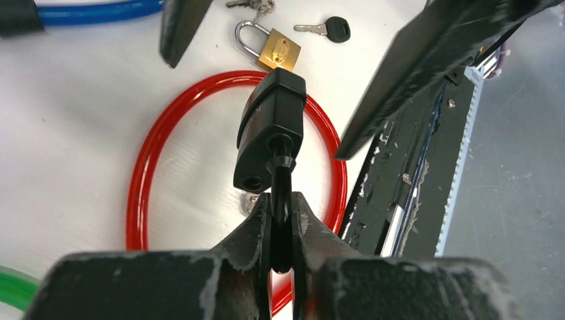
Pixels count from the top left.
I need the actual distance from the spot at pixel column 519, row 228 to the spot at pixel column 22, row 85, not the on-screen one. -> That's roughly 532 mm.
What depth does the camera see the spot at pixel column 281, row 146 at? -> I'd estimate 130 mm.
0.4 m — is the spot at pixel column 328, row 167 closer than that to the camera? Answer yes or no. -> yes
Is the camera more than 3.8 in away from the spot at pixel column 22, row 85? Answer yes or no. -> yes
